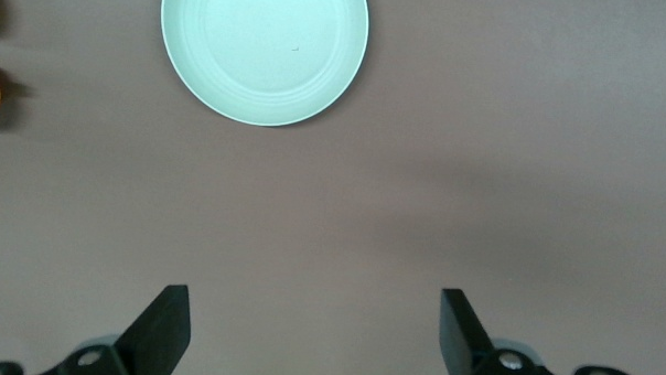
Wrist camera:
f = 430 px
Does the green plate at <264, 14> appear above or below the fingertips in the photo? Above.
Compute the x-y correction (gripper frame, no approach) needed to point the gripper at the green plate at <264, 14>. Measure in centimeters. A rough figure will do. 8 cm left, then 16 cm up.
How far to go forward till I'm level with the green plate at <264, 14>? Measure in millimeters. Approximately 341 mm.
